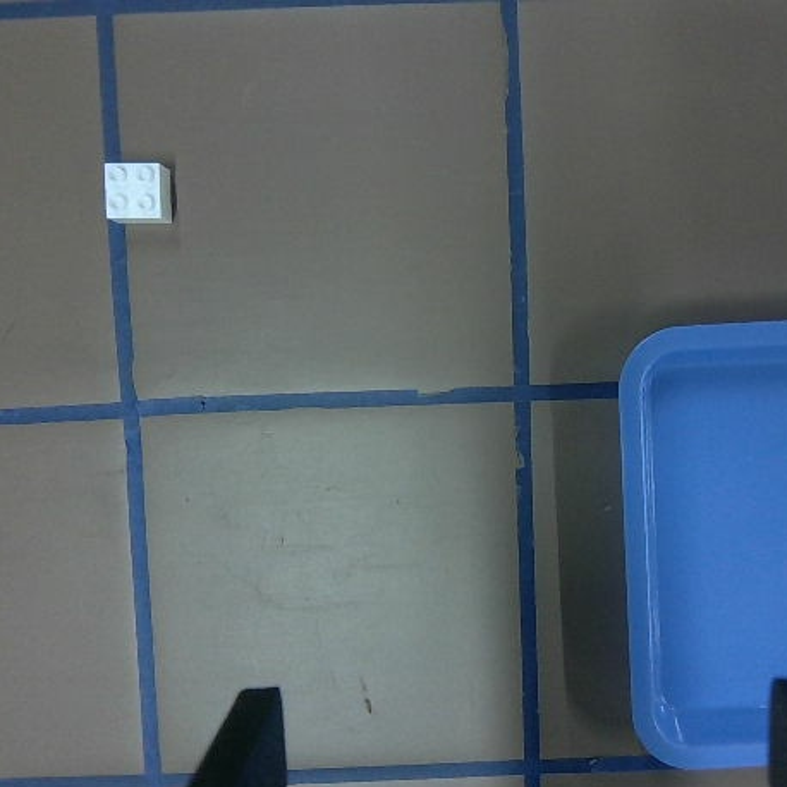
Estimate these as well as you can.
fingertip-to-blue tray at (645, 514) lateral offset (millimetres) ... right by 96
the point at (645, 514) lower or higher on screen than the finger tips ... higher
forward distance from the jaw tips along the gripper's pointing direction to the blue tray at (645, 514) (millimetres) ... 309
